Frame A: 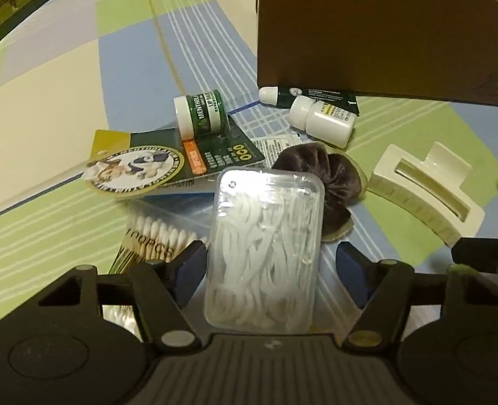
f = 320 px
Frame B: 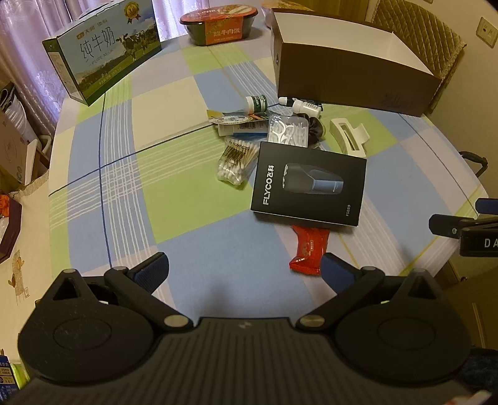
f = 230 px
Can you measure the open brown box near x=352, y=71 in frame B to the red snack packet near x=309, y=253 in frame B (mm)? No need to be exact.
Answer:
Approx. 314 mm.
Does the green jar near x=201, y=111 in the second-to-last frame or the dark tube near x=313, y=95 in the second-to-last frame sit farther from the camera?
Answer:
The dark tube.
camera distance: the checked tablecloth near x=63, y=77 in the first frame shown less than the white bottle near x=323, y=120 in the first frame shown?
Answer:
No.
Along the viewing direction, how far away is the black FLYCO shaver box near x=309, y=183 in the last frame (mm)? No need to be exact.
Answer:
Approx. 245 mm.
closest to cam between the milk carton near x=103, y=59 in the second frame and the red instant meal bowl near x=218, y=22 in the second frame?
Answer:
The milk carton.
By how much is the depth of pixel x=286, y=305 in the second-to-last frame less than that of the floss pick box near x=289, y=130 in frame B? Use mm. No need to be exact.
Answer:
146 mm.
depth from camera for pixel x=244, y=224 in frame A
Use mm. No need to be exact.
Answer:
Approx. 159 mm.
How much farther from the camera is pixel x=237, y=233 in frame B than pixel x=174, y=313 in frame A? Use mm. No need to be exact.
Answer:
207 mm.
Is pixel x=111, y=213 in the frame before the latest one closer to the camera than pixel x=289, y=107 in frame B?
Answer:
Yes.
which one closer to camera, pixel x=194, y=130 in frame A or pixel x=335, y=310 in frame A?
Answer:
Pixel x=335, y=310 in frame A.
